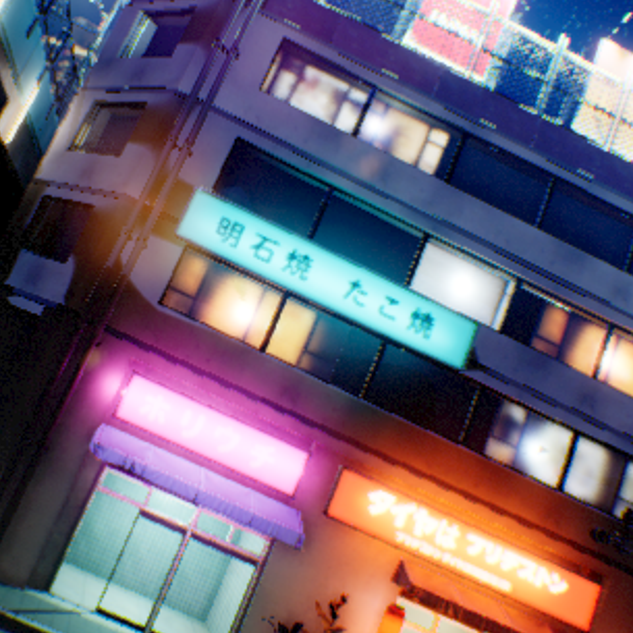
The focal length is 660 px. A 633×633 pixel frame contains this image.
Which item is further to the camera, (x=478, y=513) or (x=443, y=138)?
(x=443, y=138)

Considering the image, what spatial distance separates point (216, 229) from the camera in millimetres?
15642

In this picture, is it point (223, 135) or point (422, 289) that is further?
point (422, 289)

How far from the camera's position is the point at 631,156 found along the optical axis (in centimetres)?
2181

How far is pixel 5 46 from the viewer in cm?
1376

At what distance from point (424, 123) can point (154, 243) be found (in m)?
8.21

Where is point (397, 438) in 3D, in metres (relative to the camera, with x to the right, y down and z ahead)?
(1.82, 2.88, 16.63)

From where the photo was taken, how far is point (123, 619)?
14732mm

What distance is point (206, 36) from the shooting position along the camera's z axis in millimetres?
16101

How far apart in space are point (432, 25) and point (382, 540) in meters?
13.4

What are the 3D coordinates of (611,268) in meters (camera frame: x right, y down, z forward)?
(7.59, -1.34, 18.92)

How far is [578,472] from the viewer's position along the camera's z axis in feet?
61.5

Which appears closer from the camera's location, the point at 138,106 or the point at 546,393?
the point at 138,106

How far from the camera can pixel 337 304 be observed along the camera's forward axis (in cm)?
1638

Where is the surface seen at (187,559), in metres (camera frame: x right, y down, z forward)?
(-3.56, 6.53, 18.08)

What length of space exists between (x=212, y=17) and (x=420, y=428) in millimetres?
11431

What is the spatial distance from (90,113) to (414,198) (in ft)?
29.3

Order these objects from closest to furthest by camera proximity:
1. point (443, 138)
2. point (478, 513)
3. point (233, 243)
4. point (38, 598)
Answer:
point (38, 598) < point (233, 243) < point (478, 513) < point (443, 138)

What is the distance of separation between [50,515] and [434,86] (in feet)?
46.7

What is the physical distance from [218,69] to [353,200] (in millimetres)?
4733

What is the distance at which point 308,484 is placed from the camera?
53.0 ft

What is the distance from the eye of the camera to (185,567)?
1803 centimetres

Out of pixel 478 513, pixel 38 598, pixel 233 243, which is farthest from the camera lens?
pixel 478 513
